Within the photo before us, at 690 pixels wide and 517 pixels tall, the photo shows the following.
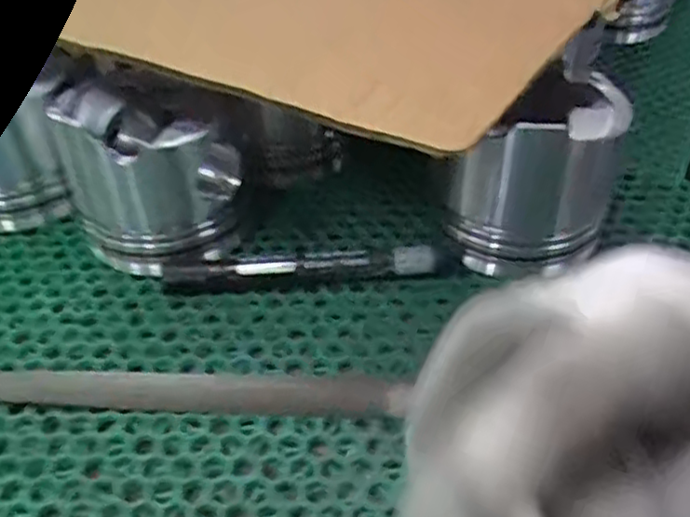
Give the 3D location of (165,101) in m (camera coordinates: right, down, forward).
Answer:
(-0.101, -0.088, 0.402)

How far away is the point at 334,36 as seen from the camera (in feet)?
1.702

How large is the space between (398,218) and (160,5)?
29.3cm

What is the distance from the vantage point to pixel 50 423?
302mm

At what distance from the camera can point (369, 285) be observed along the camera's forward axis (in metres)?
0.356

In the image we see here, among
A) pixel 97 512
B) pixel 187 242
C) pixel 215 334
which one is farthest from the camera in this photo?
pixel 187 242

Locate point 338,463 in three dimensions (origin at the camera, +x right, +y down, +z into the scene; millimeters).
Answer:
(-3, 83, 288)

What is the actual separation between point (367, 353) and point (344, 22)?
281 millimetres

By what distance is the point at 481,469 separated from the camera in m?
0.128

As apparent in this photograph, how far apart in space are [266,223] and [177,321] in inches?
3.40

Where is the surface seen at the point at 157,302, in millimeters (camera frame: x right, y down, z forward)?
(-92, 22, 353)

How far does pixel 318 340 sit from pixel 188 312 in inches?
2.62

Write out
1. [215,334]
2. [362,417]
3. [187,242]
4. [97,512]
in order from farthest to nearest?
[187,242] → [215,334] → [362,417] → [97,512]

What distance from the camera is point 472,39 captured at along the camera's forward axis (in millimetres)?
508

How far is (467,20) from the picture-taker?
1.642 feet

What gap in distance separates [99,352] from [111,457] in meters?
0.058

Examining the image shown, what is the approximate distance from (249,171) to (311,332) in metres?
0.114

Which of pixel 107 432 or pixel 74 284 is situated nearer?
pixel 107 432

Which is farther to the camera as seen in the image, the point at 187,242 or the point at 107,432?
the point at 187,242

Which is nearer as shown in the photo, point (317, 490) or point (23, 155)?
point (317, 490)

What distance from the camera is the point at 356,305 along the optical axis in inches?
13.81

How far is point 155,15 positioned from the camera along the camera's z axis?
559 mm

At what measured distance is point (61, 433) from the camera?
29.8 cm
